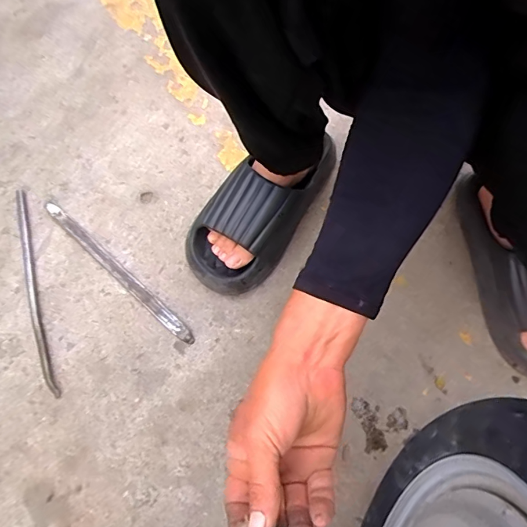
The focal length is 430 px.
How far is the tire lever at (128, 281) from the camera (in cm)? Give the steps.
Opposite edges: (46, 203), (193, 342)
True size ≈ 27.8 cm
Size in the image = sqrt((193 - 46)^2 + (342 - 203)^2) = 202 px
Depth = focal length * true size / size in the image = 430 * 27.8 / 202 = 59.2 cm
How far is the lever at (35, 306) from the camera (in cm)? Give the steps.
Opposite edges: (18, 190), (54, 397)
True size ≈ 28.5 cm
Size in the image = sqrt((54 - 18)^2 + (397 - 190)^2) = 210 px
Depth = focal length * true size / size in the image = 430 * 28.5 / 210 = 58.4 cm
